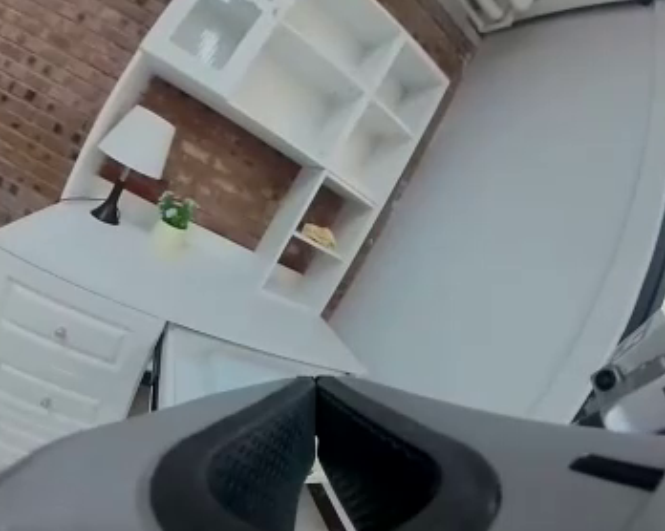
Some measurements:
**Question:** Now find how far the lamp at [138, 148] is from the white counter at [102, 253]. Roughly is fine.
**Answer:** Around 31 cm, point to point.

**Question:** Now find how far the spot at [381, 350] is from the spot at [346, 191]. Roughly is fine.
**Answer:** Around 74 cm, point to point.

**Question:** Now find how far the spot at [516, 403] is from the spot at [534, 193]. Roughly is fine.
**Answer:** Around 78 cm, point to point.

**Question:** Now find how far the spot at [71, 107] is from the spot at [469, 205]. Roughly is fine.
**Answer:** Around 169 cm, point to point.

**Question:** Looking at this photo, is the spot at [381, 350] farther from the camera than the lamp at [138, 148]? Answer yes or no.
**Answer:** yes

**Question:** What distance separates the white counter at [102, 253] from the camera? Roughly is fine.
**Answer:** Close to 58 cm.

